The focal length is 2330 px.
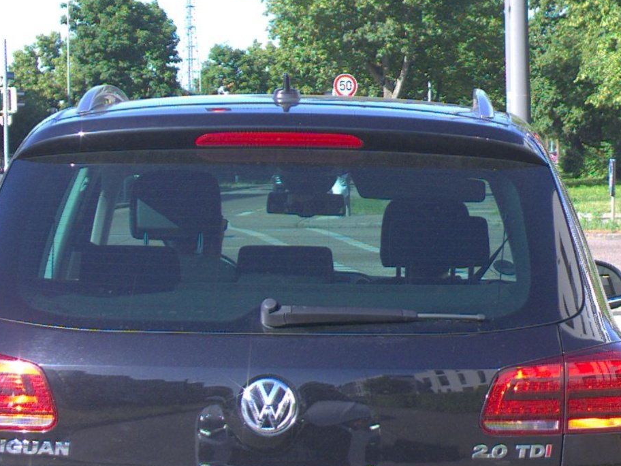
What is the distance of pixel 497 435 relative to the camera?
4.74m

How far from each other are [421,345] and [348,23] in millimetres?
63899

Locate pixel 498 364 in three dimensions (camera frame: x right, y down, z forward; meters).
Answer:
(0.38, 0.26, 4.70)

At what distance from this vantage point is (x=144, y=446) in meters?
4.72

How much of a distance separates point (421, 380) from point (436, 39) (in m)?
64.6

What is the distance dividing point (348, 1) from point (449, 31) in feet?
13.8

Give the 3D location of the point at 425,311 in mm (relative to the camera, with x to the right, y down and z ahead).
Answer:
(239, 160, 4821)

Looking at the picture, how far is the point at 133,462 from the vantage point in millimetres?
4692

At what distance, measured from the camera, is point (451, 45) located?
69.6 metres

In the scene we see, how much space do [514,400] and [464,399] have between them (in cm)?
13

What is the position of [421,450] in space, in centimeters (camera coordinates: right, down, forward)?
(22, 44, 473)

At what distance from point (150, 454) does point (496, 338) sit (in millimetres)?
748

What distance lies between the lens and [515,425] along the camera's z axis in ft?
15.5

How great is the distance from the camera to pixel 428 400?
4.67m

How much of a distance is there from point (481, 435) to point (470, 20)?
208 feet

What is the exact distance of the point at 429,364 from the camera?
4661mm

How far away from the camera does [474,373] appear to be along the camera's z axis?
4766mm

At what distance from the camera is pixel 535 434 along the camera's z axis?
4636 mm
